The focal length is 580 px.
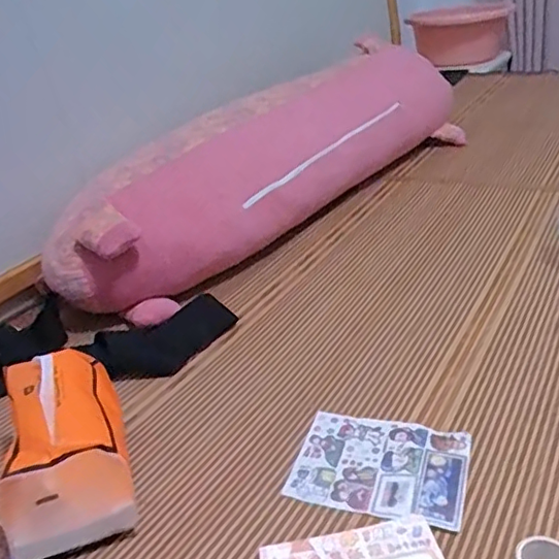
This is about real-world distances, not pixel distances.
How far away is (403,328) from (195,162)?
1.163 ft

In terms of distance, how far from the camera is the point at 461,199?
93.7 centimetres

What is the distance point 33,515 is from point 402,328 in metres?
0.423

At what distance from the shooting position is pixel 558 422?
0.509 meters

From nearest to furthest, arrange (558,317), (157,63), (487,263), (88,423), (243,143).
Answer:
1. (88,423)
2. (558,317)
3. (487,263)
4. (243,143)
5. (157,63)

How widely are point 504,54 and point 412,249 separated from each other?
4.223ft

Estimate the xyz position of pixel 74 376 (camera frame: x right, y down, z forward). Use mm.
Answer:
(-168, 80, 478)

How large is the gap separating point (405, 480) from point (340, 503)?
0.055 metres

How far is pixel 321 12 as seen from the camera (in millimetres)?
1533

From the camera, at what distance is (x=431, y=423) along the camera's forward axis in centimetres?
52.3

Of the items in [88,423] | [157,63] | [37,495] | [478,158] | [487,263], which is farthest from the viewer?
[157,63]

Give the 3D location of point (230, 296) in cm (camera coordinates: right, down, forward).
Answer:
(-6.3, 2.2, 75.3)

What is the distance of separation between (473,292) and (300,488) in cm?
35.7

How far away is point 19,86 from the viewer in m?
0.701

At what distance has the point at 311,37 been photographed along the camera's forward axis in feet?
5.091

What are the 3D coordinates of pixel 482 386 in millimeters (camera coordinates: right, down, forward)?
(193, 102, 558)

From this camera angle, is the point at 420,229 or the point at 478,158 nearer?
the point at 420,229

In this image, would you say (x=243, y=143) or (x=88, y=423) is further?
(x=243, y=143)

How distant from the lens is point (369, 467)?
0.484m

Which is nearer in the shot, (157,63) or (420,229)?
(420,229)

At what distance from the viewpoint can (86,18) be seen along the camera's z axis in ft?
3.196

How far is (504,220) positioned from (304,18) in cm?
92.3

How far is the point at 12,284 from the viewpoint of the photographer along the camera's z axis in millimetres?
776
